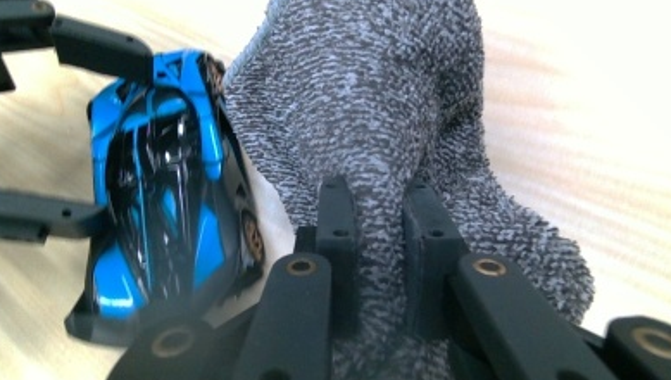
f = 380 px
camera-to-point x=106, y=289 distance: 5 inches
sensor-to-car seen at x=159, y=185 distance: 6 inches
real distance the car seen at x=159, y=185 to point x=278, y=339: 5 inches
